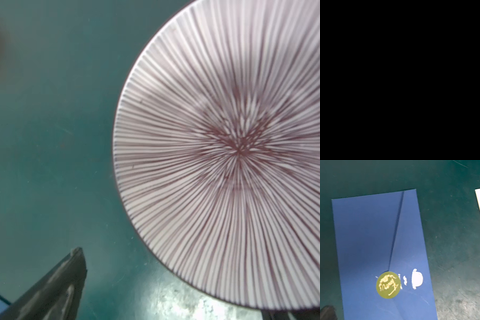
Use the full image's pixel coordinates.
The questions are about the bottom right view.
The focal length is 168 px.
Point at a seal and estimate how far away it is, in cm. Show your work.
Location: (388, 285)
Edge pixels: (376, 284), (401, 285)
Size in the image = sqrt((401 - 376)^2 + (285 - 284)^2) = 25 px
Physical size: about 3.0 cm
Distance = focal length * physical size / size in the image = 168 * 3.0 / 25 = 20.2 cm
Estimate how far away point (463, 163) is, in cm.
25.7
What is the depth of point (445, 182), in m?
0.25
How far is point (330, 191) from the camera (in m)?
0.21
